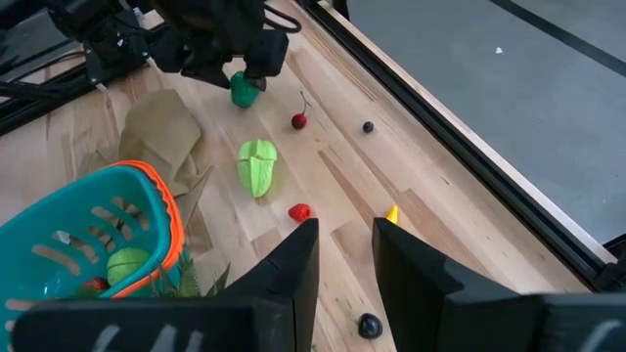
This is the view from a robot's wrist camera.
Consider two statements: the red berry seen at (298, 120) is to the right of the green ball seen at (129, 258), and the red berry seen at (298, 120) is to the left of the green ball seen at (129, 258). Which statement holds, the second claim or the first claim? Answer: the first claim
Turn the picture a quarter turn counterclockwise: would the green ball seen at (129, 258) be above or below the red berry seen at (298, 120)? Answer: below
